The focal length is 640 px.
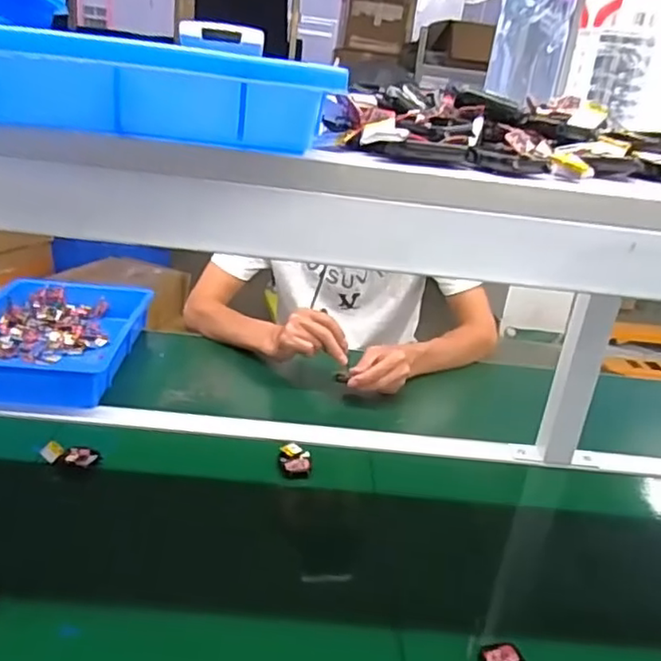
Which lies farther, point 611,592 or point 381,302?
point 381,302

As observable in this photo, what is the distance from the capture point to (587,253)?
359 mm

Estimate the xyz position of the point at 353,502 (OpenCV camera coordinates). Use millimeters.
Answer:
(42, 321, 1185)

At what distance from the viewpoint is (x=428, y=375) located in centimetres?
108.6

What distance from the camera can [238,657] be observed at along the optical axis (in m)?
0.552

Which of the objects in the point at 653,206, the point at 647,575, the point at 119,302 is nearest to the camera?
the point at 653,206

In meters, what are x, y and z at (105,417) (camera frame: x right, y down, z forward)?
(-0.301, 0.117, 0.845)

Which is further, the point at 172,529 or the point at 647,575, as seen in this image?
the point at 172,529

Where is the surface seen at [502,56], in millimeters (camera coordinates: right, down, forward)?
(151, -241, 565)

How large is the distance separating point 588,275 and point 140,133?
0.830ft

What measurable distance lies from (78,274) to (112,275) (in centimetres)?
14.3

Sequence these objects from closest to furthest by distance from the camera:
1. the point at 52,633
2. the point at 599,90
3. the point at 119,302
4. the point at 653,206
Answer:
the point at 653,206
the point at 52,633
the point at 599,90
the point at 119,302

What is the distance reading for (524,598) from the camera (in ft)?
3.091

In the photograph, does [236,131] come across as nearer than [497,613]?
Yes

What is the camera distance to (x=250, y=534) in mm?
1261

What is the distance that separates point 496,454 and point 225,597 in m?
0.678

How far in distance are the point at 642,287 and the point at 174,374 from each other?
0.787 m

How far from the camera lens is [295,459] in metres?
0.774

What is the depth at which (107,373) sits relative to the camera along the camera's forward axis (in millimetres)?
844

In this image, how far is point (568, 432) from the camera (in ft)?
2.704

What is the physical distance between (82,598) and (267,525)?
401 mm

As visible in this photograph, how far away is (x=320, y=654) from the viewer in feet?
1.823

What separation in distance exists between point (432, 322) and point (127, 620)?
0.879 meters
